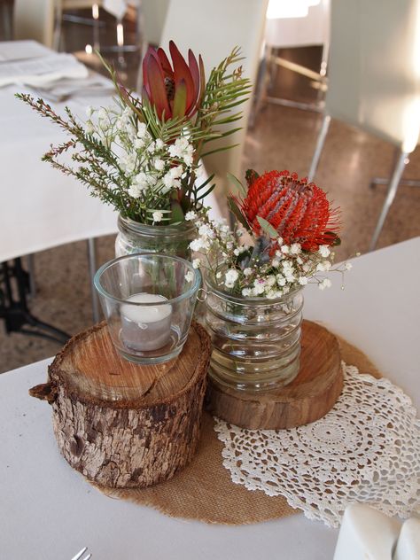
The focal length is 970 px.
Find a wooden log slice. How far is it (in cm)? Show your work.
Location: (126, 409)
Edge pixels: (30, 392), (200, 411)
Size in pixels = √((200 − 30)² + (411 − 392)²) = 171 px
True size ≈ 14.8 cm
Depth = focal length × true size ÷ size in pixels = 970 × 14.8 ÷ 171 = 84.0 cm
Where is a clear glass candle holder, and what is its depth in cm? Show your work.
Location: (148, 304)
Edge pixels: (143, 253), (152, 362)
Size in pixels = √((152 − 143)² + (362 − 253)²) = 109 px
True size ≈ 9.8 cm
Depth = focal length × true size ÷ size in pixels = 970 × 9.8 ÷ 109 = 87.2 cm
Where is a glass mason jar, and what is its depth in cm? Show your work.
Location: (253, 338)
Edge pixels: (207, 278), (283, 385)
Size in pixels = √((283 − 207)² + (385 − 278)²) = 131 px
True size ≈ 12.3 cm
Depth = focal length × true size ÷ size in pixels = 970 × 12.3 ÷ 131 = 91.1 cm
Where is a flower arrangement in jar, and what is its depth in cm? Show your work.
Location: (151, 143)
Edge pixels: (105, 202), (235, 48)
Size in pixels = √((235 − 105)² + (202 − 48)²) = 202 px
True size ≈ 18.5 cm
Depth = focal length × true size ÷ size in pixels = 970 × 18.5 ÷ 202 = 88.8 cm
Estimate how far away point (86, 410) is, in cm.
82.5
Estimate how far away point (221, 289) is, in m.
0.895
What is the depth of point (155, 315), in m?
0.857
